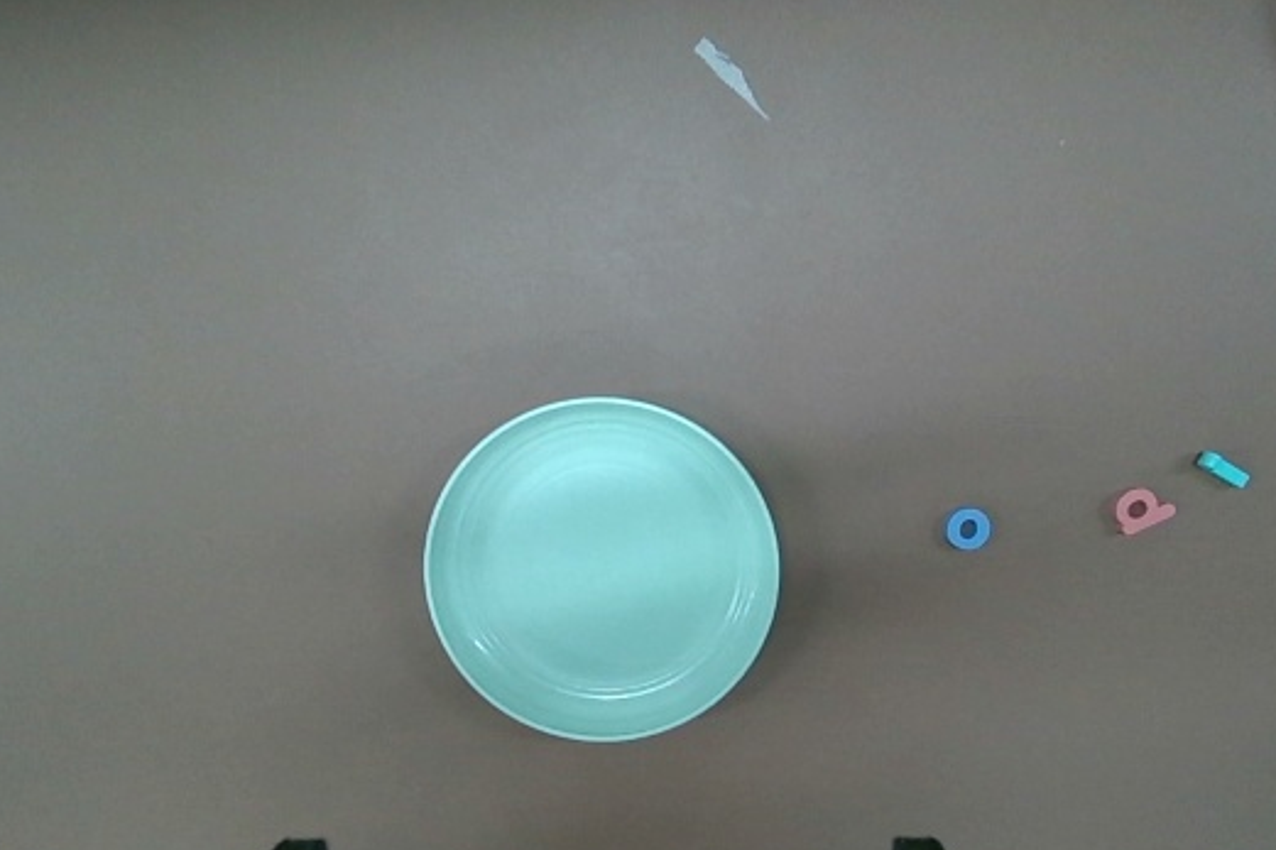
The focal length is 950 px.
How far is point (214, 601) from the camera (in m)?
0.556
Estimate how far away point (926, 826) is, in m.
0.586
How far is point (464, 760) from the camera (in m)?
0.575
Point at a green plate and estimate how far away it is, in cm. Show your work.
Position in the image: (603, 552)
Edges: (424, 569), (777, 569)
Apparent size = 777 - 424 = 353 px
Real size ≈ 19.7 cm
Depth = focal length · real size / apparent size = 950 · 19.7 / 353 = 53.0 cm
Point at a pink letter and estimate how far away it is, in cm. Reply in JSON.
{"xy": [1137, 513], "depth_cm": 55.3}
